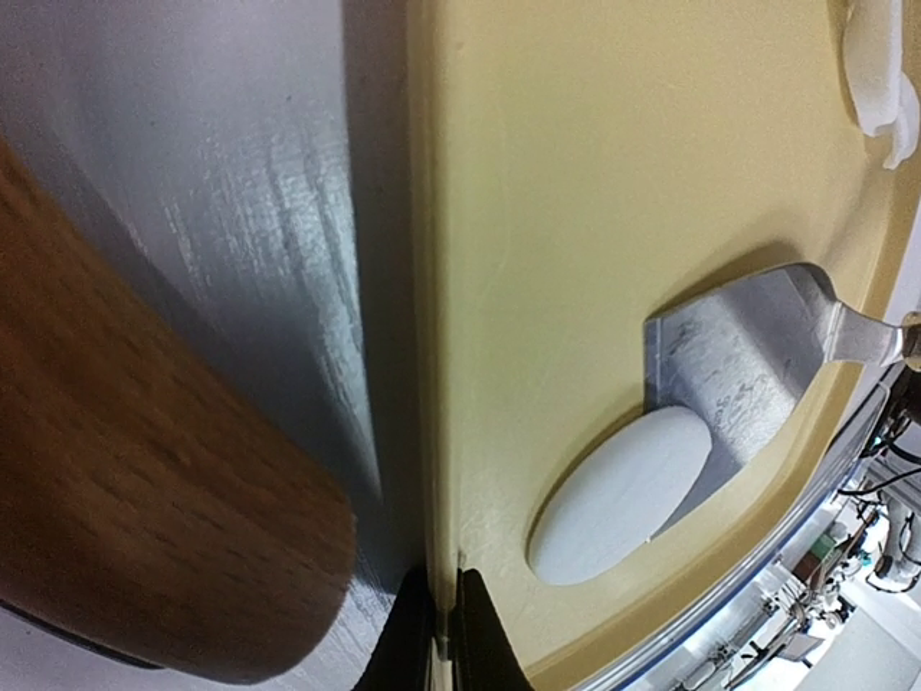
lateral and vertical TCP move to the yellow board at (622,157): right by 3cm / up by 8cm
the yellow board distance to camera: 7cm
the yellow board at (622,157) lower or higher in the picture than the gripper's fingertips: higher
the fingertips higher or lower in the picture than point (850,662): higher
